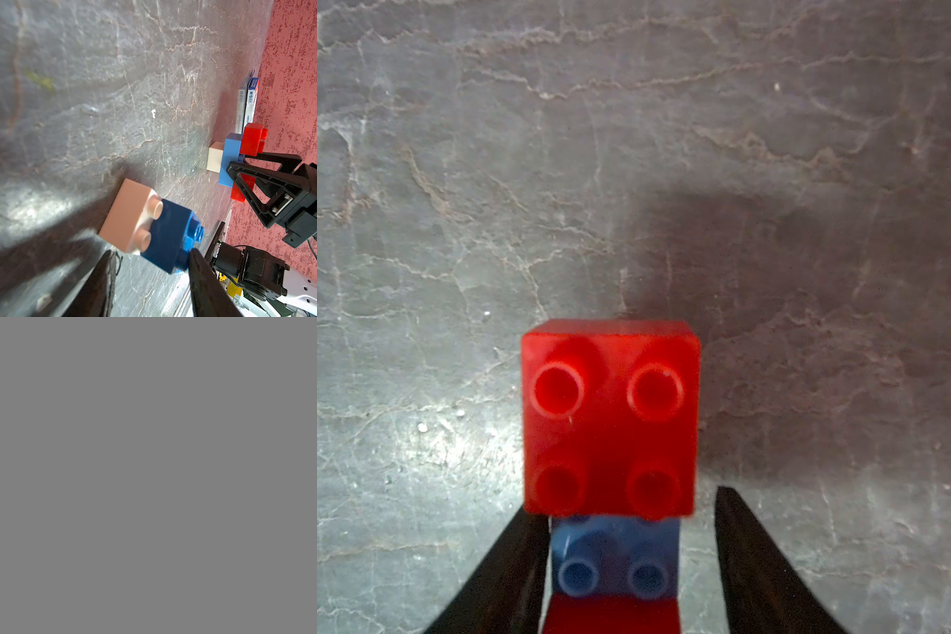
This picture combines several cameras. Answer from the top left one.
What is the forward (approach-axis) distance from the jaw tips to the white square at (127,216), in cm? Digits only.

0.7

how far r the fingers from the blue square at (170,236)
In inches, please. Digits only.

0.6

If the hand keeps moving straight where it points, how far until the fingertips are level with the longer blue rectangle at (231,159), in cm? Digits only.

14.5

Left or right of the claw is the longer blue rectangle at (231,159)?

right

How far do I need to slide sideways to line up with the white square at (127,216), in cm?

1.2 to the left

